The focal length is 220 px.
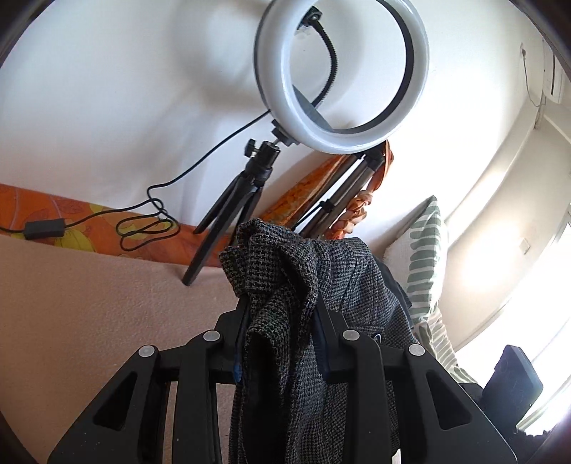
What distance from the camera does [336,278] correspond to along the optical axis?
154 millimetres

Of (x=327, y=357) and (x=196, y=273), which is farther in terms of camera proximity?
(x=196, y=273)

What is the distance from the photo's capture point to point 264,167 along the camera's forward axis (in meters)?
0.248

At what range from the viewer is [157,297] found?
0.229m

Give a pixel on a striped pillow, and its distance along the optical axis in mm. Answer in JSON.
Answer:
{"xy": [426, 250], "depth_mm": 724}

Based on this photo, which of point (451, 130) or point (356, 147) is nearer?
point (356, 147)

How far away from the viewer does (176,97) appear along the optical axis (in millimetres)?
208

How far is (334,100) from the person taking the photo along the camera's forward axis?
0.295m

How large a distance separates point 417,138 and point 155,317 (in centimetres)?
64.3

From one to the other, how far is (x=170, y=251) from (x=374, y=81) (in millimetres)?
440

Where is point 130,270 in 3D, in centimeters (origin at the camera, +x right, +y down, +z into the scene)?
(-19.1, 4.3, 22.6)

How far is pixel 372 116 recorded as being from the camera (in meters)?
0.343

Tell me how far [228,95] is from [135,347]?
318 mm

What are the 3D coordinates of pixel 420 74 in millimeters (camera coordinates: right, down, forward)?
(197, -229, 195)

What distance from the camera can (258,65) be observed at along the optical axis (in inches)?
5.95

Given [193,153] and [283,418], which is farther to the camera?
[193,153]

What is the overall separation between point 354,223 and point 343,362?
346 millimetres

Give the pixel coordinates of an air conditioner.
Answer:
[555,82]

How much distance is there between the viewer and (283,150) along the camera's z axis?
0.336m
